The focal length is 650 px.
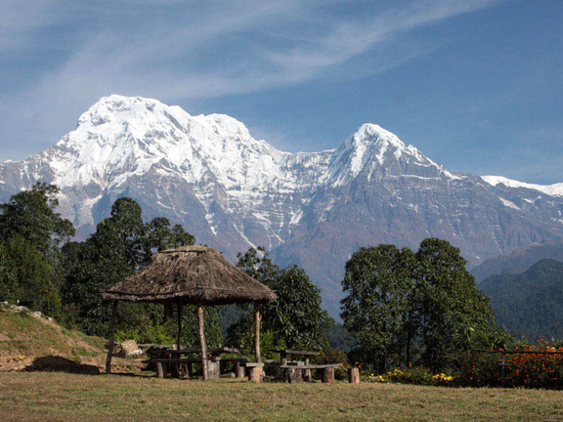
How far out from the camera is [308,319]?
109ft

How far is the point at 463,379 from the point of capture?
18433 millimetres

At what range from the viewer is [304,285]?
33.1 meters

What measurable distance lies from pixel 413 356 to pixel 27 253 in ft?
98.2

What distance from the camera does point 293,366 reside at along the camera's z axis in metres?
18.9

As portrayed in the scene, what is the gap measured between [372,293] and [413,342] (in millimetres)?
6209

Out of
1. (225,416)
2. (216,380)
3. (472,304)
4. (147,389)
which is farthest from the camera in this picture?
(472,304)

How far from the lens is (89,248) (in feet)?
171

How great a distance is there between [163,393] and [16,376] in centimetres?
527

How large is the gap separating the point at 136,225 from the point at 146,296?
35.2m

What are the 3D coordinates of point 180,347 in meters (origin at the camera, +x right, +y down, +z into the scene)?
(-3.80, 5.14, 24.56)

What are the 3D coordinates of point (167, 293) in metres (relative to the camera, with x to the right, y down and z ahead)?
(-3.45, 2.52, 19.88)

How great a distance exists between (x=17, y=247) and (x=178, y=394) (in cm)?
3822

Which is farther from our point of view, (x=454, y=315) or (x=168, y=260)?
(x=454, y=315)

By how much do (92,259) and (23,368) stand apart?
101 ft

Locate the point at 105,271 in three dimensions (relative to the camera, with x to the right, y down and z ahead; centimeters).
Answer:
(-1321, 453, 4930)

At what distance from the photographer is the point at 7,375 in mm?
18847

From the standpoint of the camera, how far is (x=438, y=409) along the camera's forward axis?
1349 centimetres

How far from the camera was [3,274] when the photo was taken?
44877 mm

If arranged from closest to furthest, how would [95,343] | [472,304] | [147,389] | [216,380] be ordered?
[147,389] < [216,380] < [95,343] < [472,304]

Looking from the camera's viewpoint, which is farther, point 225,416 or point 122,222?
point 122,222

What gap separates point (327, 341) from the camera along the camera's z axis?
3542cm

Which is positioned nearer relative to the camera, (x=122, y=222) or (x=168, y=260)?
(x=168, y=260)
